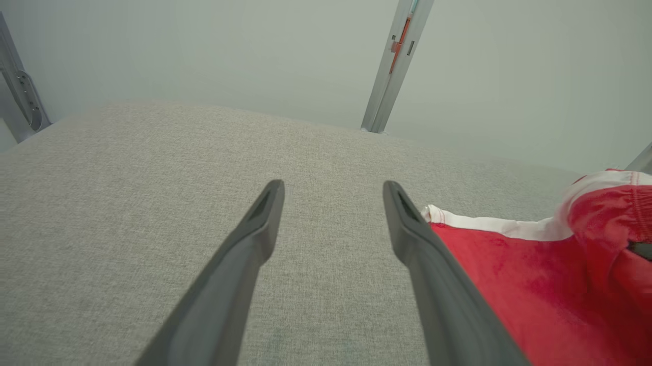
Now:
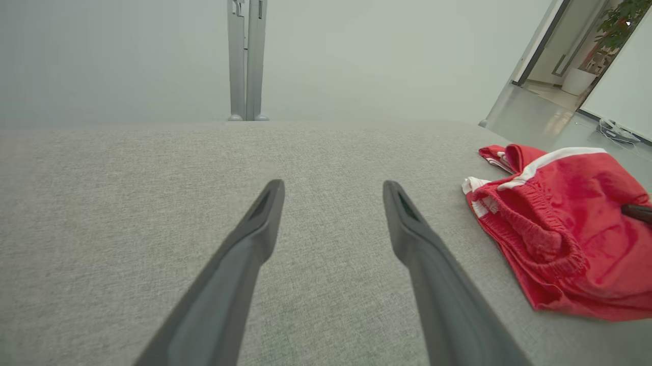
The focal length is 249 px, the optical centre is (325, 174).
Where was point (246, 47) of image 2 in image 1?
[390, 71]
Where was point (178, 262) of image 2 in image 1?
[376, 216]
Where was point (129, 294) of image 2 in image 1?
[353, 224]
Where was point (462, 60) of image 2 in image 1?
[600, 114]
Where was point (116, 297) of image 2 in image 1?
[347, 223]
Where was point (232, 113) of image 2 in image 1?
[362, 126]
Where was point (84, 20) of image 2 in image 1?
[284, 41]
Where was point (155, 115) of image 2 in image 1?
[305, 116]
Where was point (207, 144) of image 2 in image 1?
[373, 147]
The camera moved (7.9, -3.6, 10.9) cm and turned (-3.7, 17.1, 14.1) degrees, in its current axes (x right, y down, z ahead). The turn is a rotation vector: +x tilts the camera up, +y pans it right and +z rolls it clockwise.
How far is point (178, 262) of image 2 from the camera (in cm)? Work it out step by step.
In image 1: (376, 216)
Lens distortion: small
Corrected for the turn = (376, 216) rotated by (3.7, -17.1, -14.1) degrees = (308, 195)
Parallax in x = 308 - 178 = 130 px
Pixels from centre = 308 - 325 = -17 px
Depth = (focal length * move right - pixels from centre * move ahead) / parallax = (249 * 7.9 - (-17) * 10.9) / 130 = (1967.1 - (-185.3)) / 130 = 2152.4 / 130 = 16.6 cm
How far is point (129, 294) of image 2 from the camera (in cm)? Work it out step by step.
In image 1: (353, 224)
Lens distortion: too large to triangulate
Depth: about 14.2 cm
